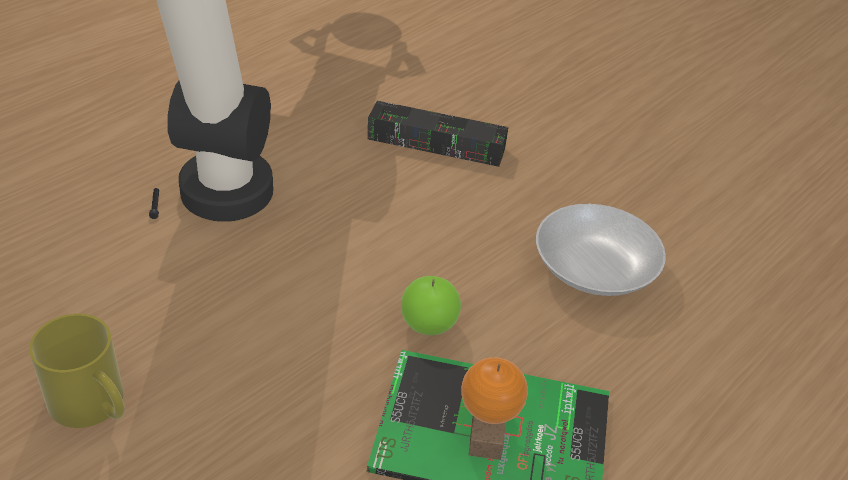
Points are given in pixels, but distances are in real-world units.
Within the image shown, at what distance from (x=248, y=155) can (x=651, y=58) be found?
31.08 inches

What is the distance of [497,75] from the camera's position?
160.2 cm

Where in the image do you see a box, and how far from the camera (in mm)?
[437,133], 1408 mm

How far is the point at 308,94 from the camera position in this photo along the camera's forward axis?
152.5cm

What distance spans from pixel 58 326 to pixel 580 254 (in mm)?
652

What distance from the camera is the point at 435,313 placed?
44.21 inches

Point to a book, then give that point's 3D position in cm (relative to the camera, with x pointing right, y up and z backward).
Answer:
(443, 425), at (2.1, -20.2, -105.8)

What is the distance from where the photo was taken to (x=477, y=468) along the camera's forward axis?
101.9 cm

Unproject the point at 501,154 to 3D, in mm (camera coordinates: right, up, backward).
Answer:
(113, 124, -1409)

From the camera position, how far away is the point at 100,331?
3.406 feet

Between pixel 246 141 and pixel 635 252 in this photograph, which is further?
pixel 635 252

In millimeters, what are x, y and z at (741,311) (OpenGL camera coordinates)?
(404, -91, -1232)

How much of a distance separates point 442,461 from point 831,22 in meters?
1.260

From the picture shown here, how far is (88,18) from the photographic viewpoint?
164.8 centimetres

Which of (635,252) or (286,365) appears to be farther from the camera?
(635,252)

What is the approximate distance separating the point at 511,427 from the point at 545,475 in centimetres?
6.8

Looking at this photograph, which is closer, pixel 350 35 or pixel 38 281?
pixel 38 281

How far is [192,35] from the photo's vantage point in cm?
107.7

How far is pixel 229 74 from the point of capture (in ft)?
3.779
